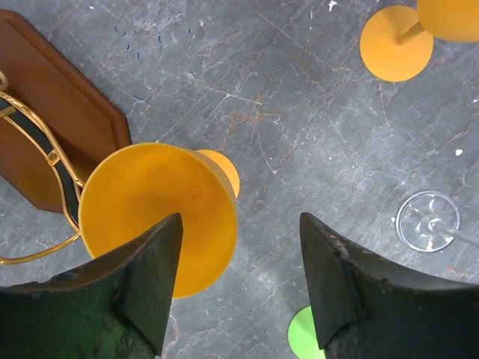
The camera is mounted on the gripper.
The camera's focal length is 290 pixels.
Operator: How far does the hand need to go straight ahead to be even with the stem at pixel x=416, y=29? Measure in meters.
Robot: Measured along the approach axis, the fingertips are short of the stem at pixel x=416, y=29 by 0.189 m.
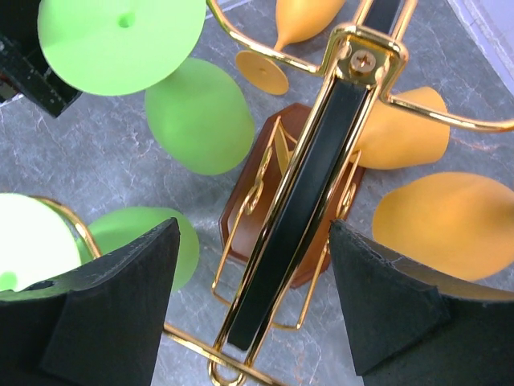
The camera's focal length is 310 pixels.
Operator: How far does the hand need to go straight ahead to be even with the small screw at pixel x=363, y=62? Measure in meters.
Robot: Measured along the approach axis, the fingertips are short of the small screw at pixel x=363, y=62 by 0.014 m.
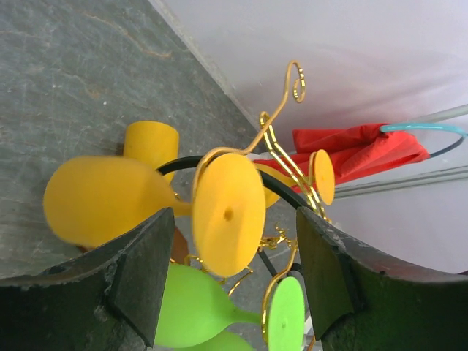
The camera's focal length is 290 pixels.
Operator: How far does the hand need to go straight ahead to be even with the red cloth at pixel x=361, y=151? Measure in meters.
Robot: Measured along the approach axis, the fingertips are short of the red cloth at pixel x=361, y=151 by 0.287 m.
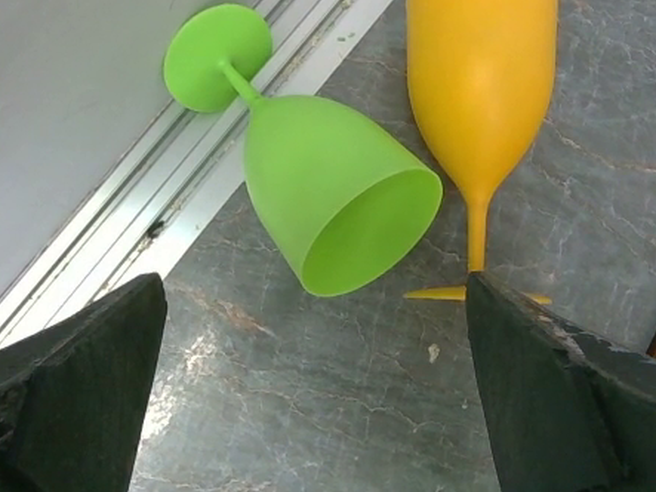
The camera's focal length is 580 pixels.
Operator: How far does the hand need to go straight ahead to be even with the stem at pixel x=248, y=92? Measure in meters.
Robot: Measured along the approach axis, the fingertips are short of the stem at pixel x=248, y=92 by 0.191 m.
